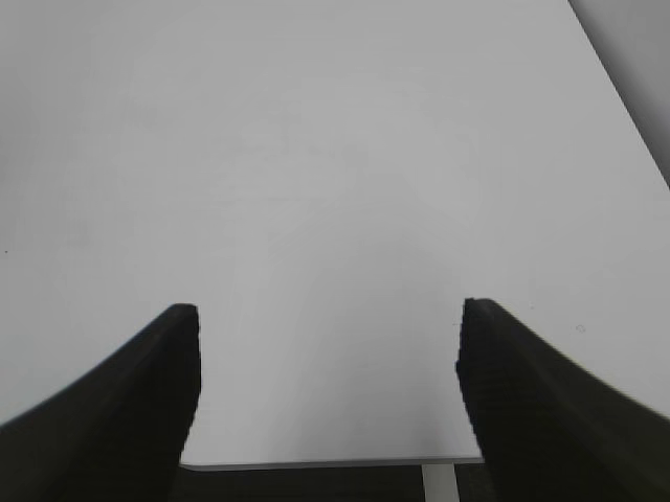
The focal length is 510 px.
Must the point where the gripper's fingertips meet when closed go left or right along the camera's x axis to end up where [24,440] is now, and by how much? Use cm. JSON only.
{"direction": "left", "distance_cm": 4.0}

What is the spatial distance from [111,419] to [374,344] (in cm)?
31.3

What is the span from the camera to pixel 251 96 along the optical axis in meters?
0.531

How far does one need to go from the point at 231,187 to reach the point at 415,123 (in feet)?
0.631

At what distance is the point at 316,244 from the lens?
427 mm

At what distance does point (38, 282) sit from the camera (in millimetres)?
401

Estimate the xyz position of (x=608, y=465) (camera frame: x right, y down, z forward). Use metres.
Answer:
(0.032, 0.028, 0.062)

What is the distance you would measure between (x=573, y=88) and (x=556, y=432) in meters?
0.551

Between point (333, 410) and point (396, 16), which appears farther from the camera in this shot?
point (396, 16)

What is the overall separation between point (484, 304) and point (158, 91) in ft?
1.635

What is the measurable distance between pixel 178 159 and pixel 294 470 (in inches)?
11.40

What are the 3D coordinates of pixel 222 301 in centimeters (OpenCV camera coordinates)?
(-8.8, 5.4, 39.5)

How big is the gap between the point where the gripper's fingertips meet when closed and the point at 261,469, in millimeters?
251

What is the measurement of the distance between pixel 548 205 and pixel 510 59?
8.17 inches

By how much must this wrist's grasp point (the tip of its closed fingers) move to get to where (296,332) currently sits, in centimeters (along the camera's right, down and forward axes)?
(-2.9, 4.9, 26.0)

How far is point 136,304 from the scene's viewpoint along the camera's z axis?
0.392m

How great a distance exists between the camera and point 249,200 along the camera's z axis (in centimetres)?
45.2

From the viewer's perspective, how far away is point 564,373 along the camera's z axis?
85mm

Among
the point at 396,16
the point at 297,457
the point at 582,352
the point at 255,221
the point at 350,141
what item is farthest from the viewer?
the point at 396,16

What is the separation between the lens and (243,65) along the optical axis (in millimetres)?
560

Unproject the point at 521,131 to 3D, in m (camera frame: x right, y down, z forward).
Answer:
(0.182, -0.100, 0.510)

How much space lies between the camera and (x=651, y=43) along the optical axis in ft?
1.872

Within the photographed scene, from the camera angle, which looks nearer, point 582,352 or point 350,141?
point 582,352

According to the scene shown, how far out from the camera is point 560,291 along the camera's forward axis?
40.7cm

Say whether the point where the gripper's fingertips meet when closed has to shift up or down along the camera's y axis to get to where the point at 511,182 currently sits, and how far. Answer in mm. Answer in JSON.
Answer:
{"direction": "up", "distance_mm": 71}

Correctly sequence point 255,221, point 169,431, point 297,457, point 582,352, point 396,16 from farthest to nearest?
1. point 396,16
2. point 255,221
3. point 582,352
4. point 297,457
5. point 169,431

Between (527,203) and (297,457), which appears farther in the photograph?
(527,203)
